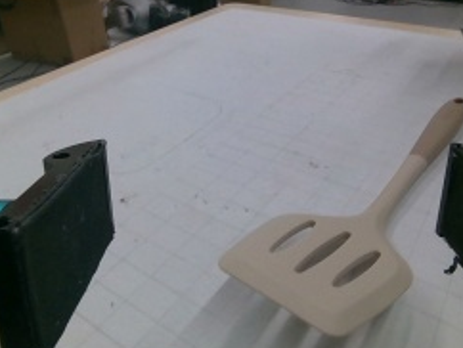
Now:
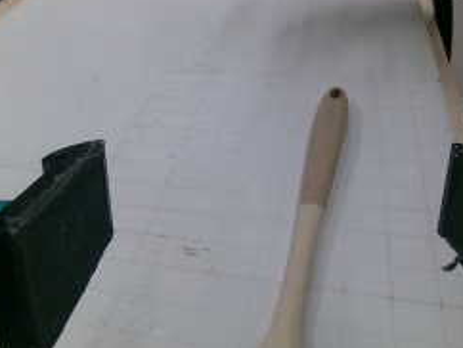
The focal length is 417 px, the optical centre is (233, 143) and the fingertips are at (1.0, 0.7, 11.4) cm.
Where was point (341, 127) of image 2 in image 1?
[458, 122]
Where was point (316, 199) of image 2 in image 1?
[423, 156]
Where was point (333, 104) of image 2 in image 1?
[455, 106]
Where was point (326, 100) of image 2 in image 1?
[450, 103]
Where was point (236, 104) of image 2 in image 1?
[372, 97]
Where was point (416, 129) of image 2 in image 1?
out of view
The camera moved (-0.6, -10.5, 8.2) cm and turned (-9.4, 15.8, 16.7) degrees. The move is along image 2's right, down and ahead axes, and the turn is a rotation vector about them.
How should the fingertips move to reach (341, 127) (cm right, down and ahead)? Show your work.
Same point in image 1: (458, 122)
Lens distortion: small
With the camera's turn undone = (458, 122) rotated by (9.4, -15.8, -16.7) degrees = (308, 14)
Disparity in y = 14 - 127 = -113 px
Pixels from centre = 14 - 143 = -129 px
Depth = (focal length * move down - pixels from centre * move ahead) / disparity = (417 * (-10.5) - (-129) * 8.2) / (-113) = (-4378.5 - (-1057.8)) / (-113) = -3320.7 / (-113) = 29.4 cm
Right of the camera = (x - centre x) * depth / focal length = (341 - 233) * 29.4 / 417 = 7.6 cm
Down from the camera = (y - centre y) * depth / focal length = (127 - 143) * 29.4 / 417 = -1.1 cm
Offset = (right, down, depth) - fingertips = (7.6, -1.1, 29.4) - (1.0, 0.7, 11.4) = (6.6, -1.8, 18.0) cm
If I closed now, would that point be between the fingertips? no
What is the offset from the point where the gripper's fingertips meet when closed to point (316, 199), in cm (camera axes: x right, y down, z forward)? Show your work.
Same point in image 1: (423, 156)
Lens distortion: small
With the camera's turn undone = (423, 156) rotated by (9.4, -15.8, -16.7) degrees = (287, 54)
Disparity in y = 54 - 199 = -145 px
Pixels from centre = 54 - 143 = -89 px
Depth = (focal length * move down - pixels from centre * move ahead) / disparity = (417 * (-10.5) - (-89) * 8.2) / (-145) = (-4378.5 - (-729.8)) / (-145) = -3648.7 / (-145) = 25.2 cm
Right of the camera = (x - centre x) * depth / focal length = (316 - 233) * 25.2 / 417 = 5.0 cm
Down from the camera = (y - centre y) * depth / focal length = (199 - 143) * 25.2 / 417 = 3.4 cm
Offset = (right, down, depth) - fingertips = (5.0, 3.4, 25.2) - (1.0, 0.7, 11.4) = (4.0, 2.7, 13.8) cm
If I closed now, would that point be between the fingertips? no
